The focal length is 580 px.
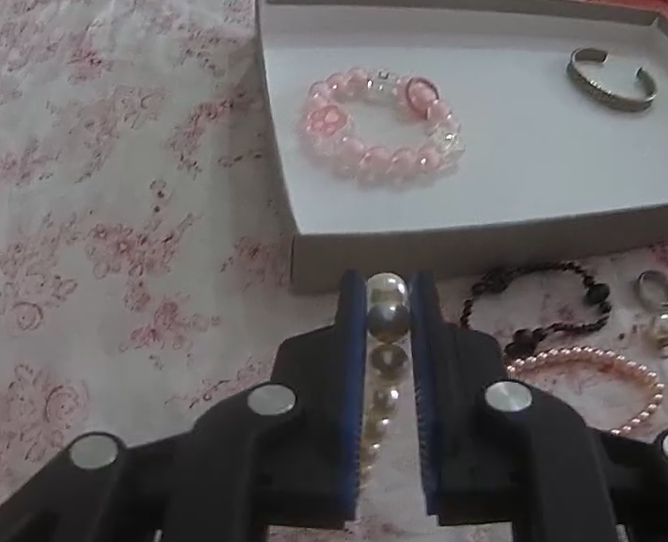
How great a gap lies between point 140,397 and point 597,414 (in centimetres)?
16.9

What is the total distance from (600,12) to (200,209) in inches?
13.11

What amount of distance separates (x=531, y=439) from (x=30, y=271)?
0.215 metres

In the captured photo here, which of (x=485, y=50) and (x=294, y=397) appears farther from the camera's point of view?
(x=485, y=50)

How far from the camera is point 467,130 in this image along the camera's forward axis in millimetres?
303

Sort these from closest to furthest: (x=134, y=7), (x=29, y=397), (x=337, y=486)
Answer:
(x=337, y=486) → (x=29, y=397) → (x=134, y=7)

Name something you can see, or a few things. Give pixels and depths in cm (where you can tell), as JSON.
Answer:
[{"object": "grey tray", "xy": [532, 234], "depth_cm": 22.4}, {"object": "white pearl strand", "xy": [385, 333]}]

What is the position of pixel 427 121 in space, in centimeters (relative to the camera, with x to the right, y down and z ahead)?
(5.0, -7.9, 29.8)

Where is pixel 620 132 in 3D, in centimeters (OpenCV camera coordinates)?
(17.7, -8.1, 31.9)

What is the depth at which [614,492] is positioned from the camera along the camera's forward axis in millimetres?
65

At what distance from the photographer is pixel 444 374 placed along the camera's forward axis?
0.085 m

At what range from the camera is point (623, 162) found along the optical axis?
30.1 centimetres

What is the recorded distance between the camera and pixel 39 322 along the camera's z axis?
0.207 m

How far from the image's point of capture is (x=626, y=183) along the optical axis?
0.290m

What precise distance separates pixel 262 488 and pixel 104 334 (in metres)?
0.159

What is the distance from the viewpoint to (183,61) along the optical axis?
0.322 m

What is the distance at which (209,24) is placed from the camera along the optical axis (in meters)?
0.350

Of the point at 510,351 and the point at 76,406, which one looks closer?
the point at 76,406
